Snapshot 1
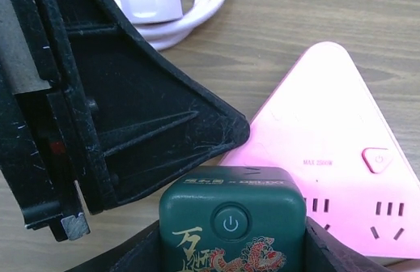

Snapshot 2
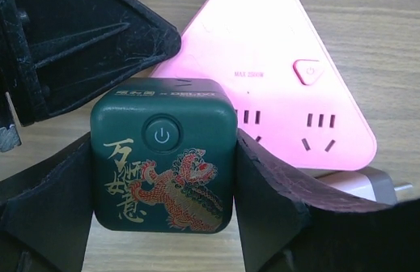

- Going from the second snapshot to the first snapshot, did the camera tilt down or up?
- Up.
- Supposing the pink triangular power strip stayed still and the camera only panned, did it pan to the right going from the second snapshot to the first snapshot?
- No.
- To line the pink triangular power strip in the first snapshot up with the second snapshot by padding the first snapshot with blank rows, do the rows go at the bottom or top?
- Bottom.
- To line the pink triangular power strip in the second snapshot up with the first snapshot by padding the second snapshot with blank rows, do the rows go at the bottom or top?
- Top.
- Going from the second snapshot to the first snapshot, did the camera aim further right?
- No.
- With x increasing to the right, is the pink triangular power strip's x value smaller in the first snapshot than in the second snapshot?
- No.
